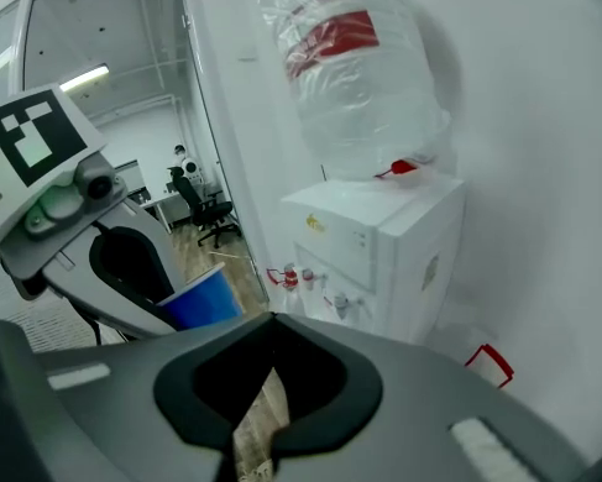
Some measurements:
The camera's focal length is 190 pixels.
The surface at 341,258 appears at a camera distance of 29.4 centimeters.
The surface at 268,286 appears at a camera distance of 102.9 centimeters.
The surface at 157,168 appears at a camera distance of 298.4 centimeters.
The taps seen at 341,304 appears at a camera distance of 32.8 centimeters.
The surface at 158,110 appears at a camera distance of 258.7 centimeters.
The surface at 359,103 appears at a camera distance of 20.5 centimeters.
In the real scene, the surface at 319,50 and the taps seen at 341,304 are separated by 39.6 centimeters, point to point.
